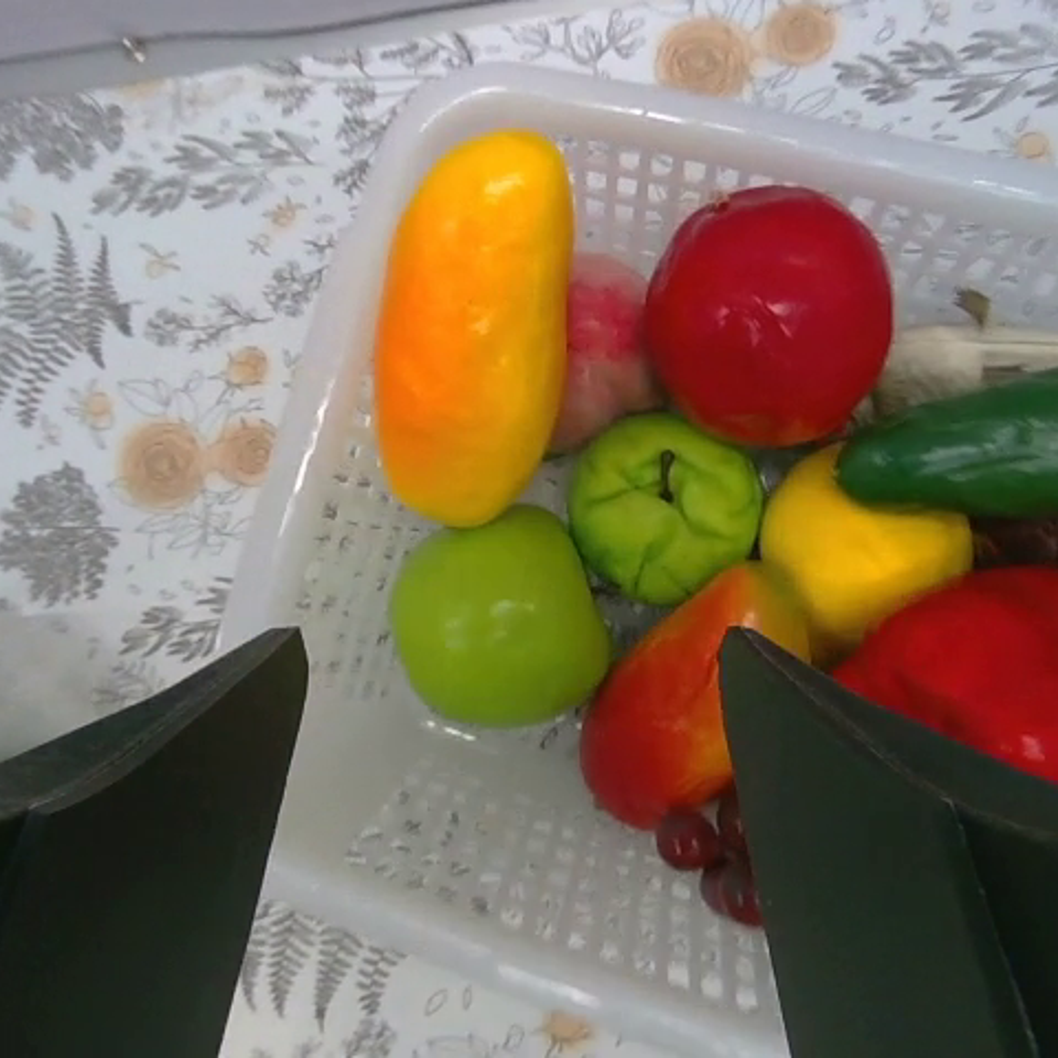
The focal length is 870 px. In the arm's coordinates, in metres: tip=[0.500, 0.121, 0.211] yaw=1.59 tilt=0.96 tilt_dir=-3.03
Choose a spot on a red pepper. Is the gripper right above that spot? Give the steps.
Red pepper: pixel (1012, 660)
Going straight down, the gripper lands at: (570, 630)
Error right in the image: about 0.119 m
Error up in the image: about -0.007 m
Image right, in the arm's axes = (cos(yaw), sin(yaw)) = (cos(1.59), sin(1.59)) = (-0.019, 1.000)
Image up, in the arm's axes = (-sin(yaw), cos(yaw)) = (-1.000, -0.019)
Move = error right * image right + error up * image up = 0.119 * (-0.019, 1.000) + (-0.007) * (-1.000, -0.019) = (0.005, 0.119) m
Goal = tip + move = (0.500, 0.121) + (0.005, 0.119) = (0.505, 0.240) m
Length of the move = sqrt(0.005^2 + 0.119^2) = 0.119 m
Lined up (within 0.02 m)? 0.119 >= 0.02, so no
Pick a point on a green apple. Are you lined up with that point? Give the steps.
Green apple: pixel (503, 644)
Going straight down, the gripper lands at: (570, 630)
Error right in the image: about -0.021 m
Error up in the image: about -0.005 m
Image right, in the arm's axes = (cos(yaw), sin(yaw)) = (cos(1.59), sin(1.59)) = (-0.019, 1.000)
Image up, in the arm's axes = (-sin(yaw), cos(yaw)) = (-1.000, -0.019)
Move = error right * image right + error up * image up = -0.021 * (-0.019, 1.000) + (-0.005) * (-1.000, -0.019) = (0.005, -0.021) m
Goal = tip + move = (0.500, 0.121) + (0.005, -0.021) = (0.505, 0.100) m
Length of the move = sqrt(0.005^2 + (-0.021)^2) = 0.022 m
Lined up (within 0.02 m)? 0.022 >= 0.02, so no
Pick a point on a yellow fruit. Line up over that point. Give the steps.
Yellow fruit: pixel (856, 560)
Going straight down, the gripper lands at: (570, 630)
Error right in the image: about 0.088 m
Error up in the image: about 0.021 m
Image right, in the arm's axes = (cos(yaw), sin(yaw)) = (cos(1.59), sin(1.59)) = (-0.019, 1.000)
Image up, in the arm's axes = (-sin(yaw), cos(yaw)) = (-1.000, -0.019)
Move = error right * image right + error up * image up = 0.088 * (-0.019, 1.000) + 0.021 * (-1.000, -0.019) = (-0.023, 0.088) m
Goal = tip + move = (0.500, 0.121) + (-0.023, 0.088) = (0.477, 0.209) m
Length of the move = sqrt((-0.023)^2 + 0.088^2) = 0.091 m
Lined up before moving (within 0.02 m)? 0.091 >= 0.02, so no
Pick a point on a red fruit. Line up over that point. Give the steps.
Red fruit: pixel (768, 309)
Going straight down, the gripper lands at: (570, 630)
Error right in the image: about 0.059 m
Error up in the image: about 0.089 m
Image right, in the arm's axes = (cos(yaw), sin(yaw)) = (cos(1.59), sin(1.59)) = (-0.019, 1.000)
Image up, in the arm's axes = (-sin(yaw), cos(yaw)) = (-1.000, -0.019)
Move = error right * image right + error up * image up = 0.059 * (-0.019, 1.000) + 0.089 * (-1.000, -0.019) = (-0.090, 0.057) m
Goal = tip + move = (0.500, 0.121) + (-0.090, 0.057) = (0.410, 0.178) m
Length of the move = sqrt((-0.090)^2 + 0.057^2) = 0.107 m
Lined up before moving (within 0.02 m)? 0.107 >= 0.02, so no
